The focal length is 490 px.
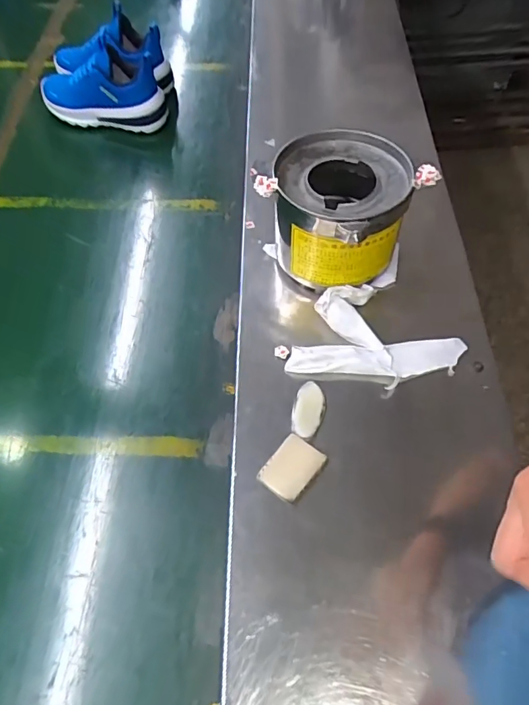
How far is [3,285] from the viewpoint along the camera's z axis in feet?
1.961

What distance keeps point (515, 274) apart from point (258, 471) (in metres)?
1.279

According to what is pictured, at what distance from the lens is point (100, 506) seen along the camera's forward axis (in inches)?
18.06

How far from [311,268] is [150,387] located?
212 millimetres

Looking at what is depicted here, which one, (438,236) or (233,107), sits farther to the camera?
(233,107)

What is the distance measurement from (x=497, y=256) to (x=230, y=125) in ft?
3.468

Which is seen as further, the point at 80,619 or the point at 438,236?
the point at 438,236

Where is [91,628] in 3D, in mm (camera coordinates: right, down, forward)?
(-143, 228, 406)

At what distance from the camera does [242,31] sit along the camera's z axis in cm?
85.9

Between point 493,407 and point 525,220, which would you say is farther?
point 525,220

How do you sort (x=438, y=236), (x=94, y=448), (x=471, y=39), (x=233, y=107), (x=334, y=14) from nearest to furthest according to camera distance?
(x=94, y=448)
(x=438, y=236)
(x=233, y=107)
(x=334, y=14)
(x=471, y=39)

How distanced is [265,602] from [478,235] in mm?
1407

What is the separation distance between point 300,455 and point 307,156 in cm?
31.5

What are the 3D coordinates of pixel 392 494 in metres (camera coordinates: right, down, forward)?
(0.120, 0.133, 0.460)

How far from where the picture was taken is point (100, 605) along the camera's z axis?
1.361 feet

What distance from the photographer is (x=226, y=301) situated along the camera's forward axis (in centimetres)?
58.6

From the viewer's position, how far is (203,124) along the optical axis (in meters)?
0.738

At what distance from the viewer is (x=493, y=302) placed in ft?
4.571

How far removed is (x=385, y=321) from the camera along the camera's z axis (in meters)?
0.523

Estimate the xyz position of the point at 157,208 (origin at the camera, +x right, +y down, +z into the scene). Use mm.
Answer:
(-142, -192, 653)

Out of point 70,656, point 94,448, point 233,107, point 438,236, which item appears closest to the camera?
point 70,656

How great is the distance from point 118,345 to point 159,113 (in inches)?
15.41

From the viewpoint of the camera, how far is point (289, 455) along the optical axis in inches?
17.71
